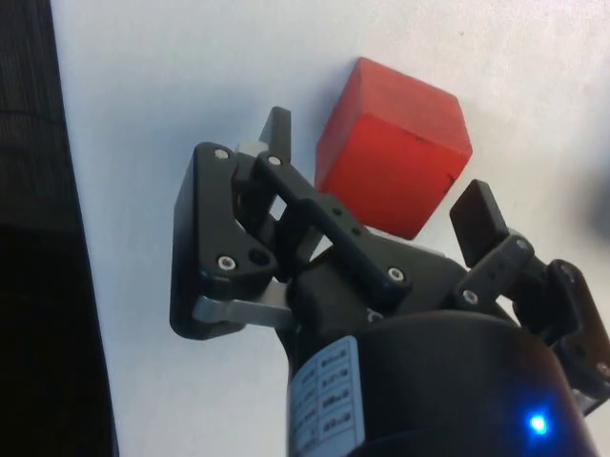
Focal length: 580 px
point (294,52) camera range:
25.4 cm
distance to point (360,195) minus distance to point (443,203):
-6.7 cm
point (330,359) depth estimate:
12.1 cm
